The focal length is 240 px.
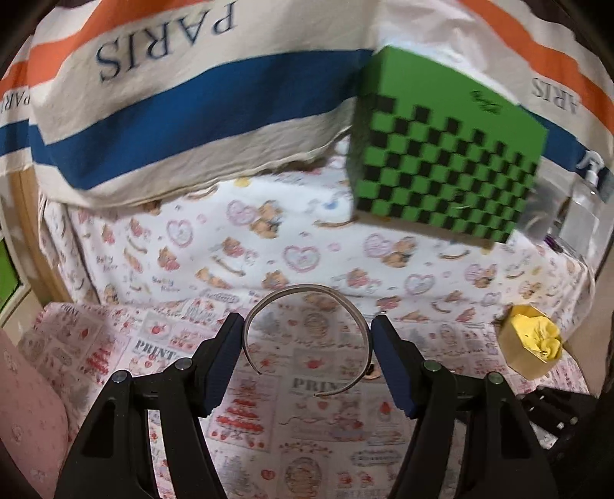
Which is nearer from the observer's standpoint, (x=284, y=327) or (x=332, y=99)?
(x=332, y=99)

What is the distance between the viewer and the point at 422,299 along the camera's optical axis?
250 millimetres

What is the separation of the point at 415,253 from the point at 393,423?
16.1 cm

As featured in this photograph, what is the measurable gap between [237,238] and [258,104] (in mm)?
126

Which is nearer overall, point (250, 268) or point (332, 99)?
point (332, 99)

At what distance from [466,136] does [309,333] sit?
233mm

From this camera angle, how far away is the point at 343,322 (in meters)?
0.255

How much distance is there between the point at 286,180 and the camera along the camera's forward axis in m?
0.206

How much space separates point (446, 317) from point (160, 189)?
36.5cm

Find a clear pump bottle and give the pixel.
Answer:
[587,192]

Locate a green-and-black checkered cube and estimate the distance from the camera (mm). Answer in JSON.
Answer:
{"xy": [445, 154], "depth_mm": 139}

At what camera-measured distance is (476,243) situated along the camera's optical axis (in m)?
0.201

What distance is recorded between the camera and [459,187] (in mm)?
153

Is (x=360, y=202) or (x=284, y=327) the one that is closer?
(x=360, y=202)

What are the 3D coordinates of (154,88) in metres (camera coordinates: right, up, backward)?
(-0.120, 0.132, -0.121)

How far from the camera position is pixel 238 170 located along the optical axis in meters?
0.197

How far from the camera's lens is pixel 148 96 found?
0.123 metres

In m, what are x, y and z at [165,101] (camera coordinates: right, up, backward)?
(-0.110, 0.122, -0.131)

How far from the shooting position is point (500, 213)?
0.159 metres
